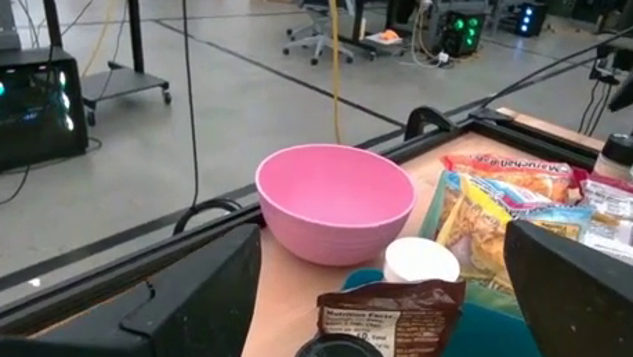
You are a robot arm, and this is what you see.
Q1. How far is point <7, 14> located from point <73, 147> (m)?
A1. Roughly 0.70 meters.

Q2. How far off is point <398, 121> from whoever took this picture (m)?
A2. Roughly 3.21 meters.

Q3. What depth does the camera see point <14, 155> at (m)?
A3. Roughly 2.19 meters.

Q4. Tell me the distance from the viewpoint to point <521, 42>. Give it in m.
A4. Roughly 5.67 meters.

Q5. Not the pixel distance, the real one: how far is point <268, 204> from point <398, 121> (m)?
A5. Roughly 2.93 meters.

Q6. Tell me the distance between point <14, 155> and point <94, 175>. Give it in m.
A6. Roughly 0.38 meters.

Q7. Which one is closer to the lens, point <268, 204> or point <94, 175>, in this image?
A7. Point <268, 204>.

